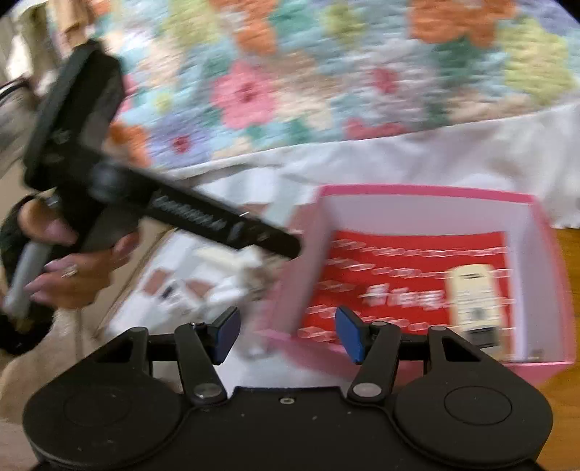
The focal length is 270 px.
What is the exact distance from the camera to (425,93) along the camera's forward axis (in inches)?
10.35

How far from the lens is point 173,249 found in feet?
1.820

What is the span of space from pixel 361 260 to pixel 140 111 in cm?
53.6

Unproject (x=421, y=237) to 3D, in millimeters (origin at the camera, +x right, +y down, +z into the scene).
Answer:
(183, -18, 335)

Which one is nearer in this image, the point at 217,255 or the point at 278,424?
the point at 278,424

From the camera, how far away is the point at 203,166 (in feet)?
1.797

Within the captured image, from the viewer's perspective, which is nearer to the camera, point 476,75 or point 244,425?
point 244,425

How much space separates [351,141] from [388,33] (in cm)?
20.0

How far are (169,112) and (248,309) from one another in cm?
42.9

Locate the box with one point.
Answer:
(547, 232)

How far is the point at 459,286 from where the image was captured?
27.2 cm

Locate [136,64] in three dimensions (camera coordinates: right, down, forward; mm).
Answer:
(-328, -405, 414)

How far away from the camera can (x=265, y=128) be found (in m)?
0.475

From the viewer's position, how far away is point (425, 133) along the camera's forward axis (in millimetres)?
322

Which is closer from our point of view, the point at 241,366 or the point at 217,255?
the point at 241,366

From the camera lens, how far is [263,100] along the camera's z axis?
1.462ft

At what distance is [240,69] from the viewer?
425 millimetres

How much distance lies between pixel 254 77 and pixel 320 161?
205 millimetres
